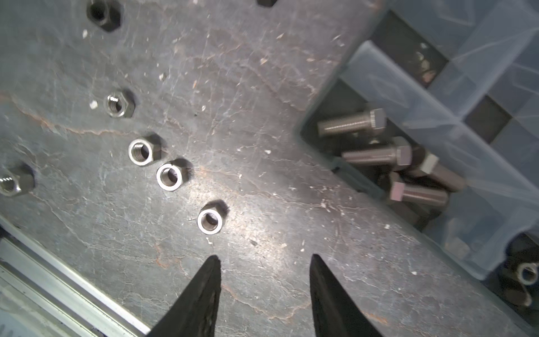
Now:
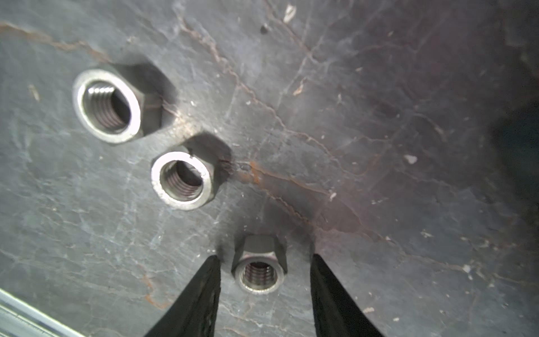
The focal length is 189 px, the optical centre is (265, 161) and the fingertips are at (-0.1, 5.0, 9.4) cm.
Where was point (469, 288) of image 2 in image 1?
[332, 218]
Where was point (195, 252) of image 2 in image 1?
[180, 222]
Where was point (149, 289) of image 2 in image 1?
[158, 254]
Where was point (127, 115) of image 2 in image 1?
[147, 154]
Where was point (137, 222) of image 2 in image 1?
[151, 208]
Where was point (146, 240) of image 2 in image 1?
[155, 219]
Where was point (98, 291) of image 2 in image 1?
[129, 261]
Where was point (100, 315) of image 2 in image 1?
[130, 281]
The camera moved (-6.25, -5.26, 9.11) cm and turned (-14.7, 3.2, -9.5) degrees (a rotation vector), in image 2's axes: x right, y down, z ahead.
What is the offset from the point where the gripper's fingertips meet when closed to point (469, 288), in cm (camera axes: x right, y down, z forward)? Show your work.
Match in image 1: (332, 218)
Lens distortion: small
With the camera's turn undone = (332, 218) rotated by (14.7, -3.2, 9.5) degrees = (312, 176)
Parallax in x = 312 - 469 = -157 px
Pixels from centre = 312 - 265 = 47 px
Depth = (focal length · move right - pixels from centre · move ahead) / parallax = (189 · (-6.25) - 47 · 9.11) / (-157) = (-1181.25 - 428.17) / (-157) = -1609.42 / (-157) = 10.3 cm
Right of the camera ≈ 11.2 cm
Down from the camera ≈ 6.5 cm
From the fingertips = (right, down, depth) - fingertips = (11.2, 6.5, 10.3) - (-0.1, 5.0, 9.4) = (11.3, 1.5, 0.9) cm
Would closing now pinch that exact spot? no
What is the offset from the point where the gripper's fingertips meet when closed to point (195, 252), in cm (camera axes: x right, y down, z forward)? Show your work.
Match in image 1: (180, 222)
Lens distortion: small
With the camera's turn undone = (180, 222) rotated by (14.7, -3.2, 9.5) degrees = (166, 157)
Parallax in y = 157 - 252 = -95 px
Pixels from centre = 157 - 161 = -4 px
Depth = (focal length · move down - pixels from centre · move ahead) / parallax = (189 · (-5.26) - (-4) · 9.11) / (-95) = (-994.14 - (-36.44)) / (-95) = -957.7 / (-95) = 10.1 cm
Right of the camera ≈ -3.7 cm
Down from the camera ≈ 4.6 cm
From the fingertips = (right, down, depth) - fingertips = (-3.7, 4.6, 10.1) - (-0.1, 5.0, 9.4) = (-3.6, -0.4, 0.7) cm
Would closing now pinch that exact spot? maybe
